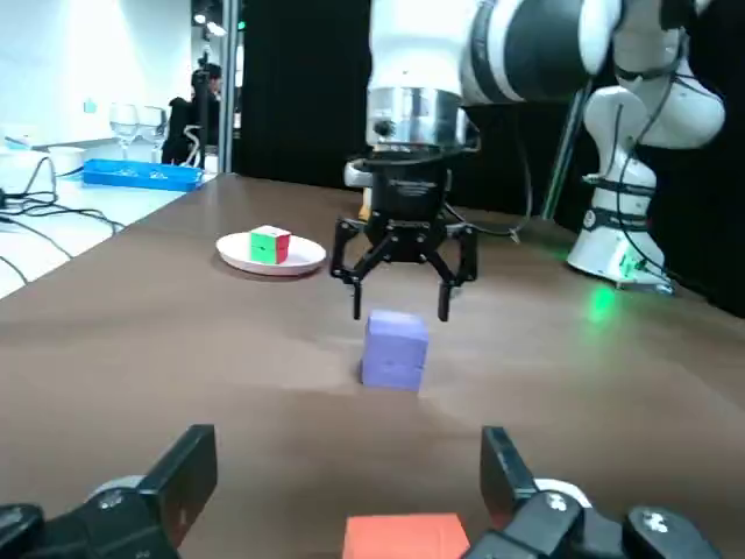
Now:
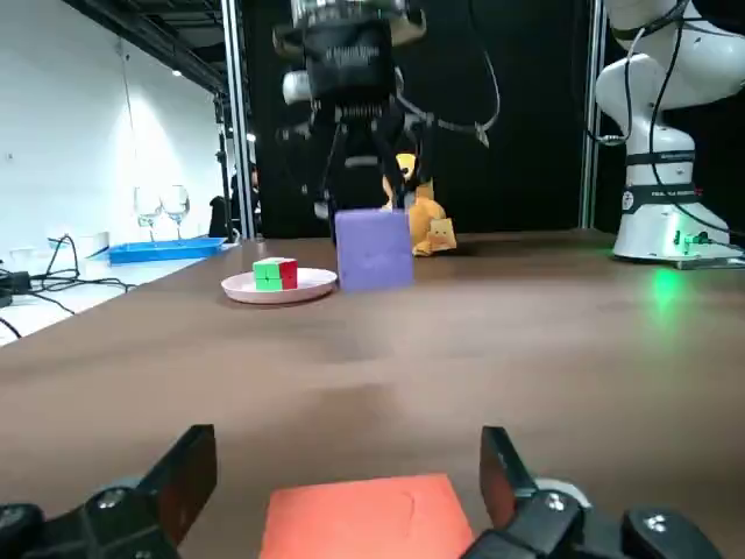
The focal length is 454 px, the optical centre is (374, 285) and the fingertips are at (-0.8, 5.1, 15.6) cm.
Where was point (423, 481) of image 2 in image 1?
[439, 523]
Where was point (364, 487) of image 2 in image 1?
[386, 522]
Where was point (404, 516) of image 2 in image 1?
[423, 549]
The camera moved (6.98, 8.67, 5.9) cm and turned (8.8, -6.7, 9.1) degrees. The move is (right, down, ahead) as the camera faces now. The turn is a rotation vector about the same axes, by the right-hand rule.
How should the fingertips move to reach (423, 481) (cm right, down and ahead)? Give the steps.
Match in image 1: (439, 523)
Lens distortion: small
With the camera's turn undone = (439, 523) rotated by (-8.8, 6.7, -9.1) degrees = (552, 609)
Parallax in x = 552 - 423 = 129 px
Pixels from centre = 552 - 374 = 178 px
Depth = (focal length × move right - pixels from centre × move ahead) / parallax = (454 × 6.98 - 178 × 5.9) / 129 = (3168.92 - 1050.2) / 129 = 2118.72 / 129 = 16.4 cm
Right of the camera = (x - centre x) × depth / focal length = (423 - 374) × 16.4 / 454 = 1.8 cm
Down from the camera = (y - centre y) × depth / focal length = (481 - 285) × 16.4 / 454 = 7.1 cm
From the fingertips = (right, down, depth) - fingertips = (1.8, 7.1, 16.4) - (-0.8, 5.1, 15.6) = (2.6, 2.0, 0.8) cm
Is that point where the fingertips would close? no
